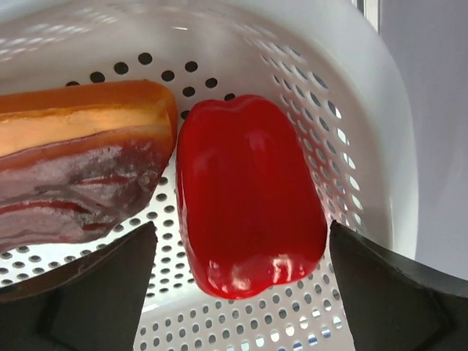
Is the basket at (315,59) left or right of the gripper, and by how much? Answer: Right by 0.021 meters
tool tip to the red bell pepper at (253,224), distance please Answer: 0.032 meters
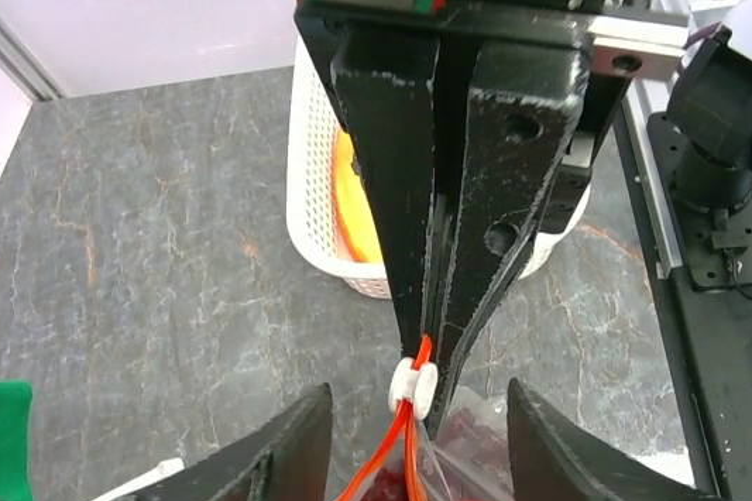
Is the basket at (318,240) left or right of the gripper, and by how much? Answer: Left by 0.088 meters
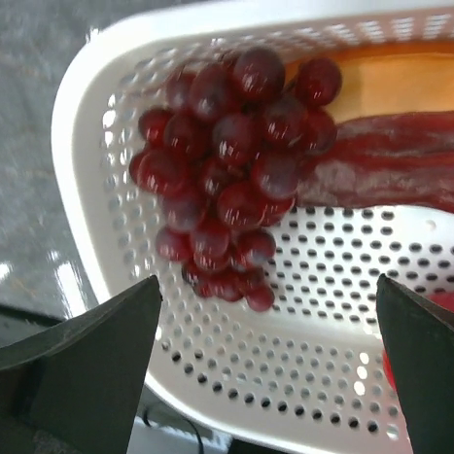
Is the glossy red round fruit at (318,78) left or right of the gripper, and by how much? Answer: Right by 0.022 meters
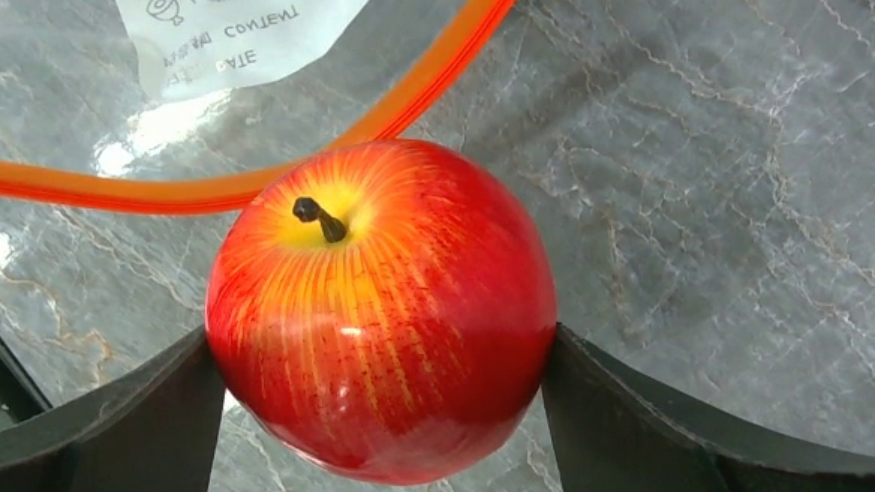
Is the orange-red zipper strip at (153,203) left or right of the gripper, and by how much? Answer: Left by 0.061 meters
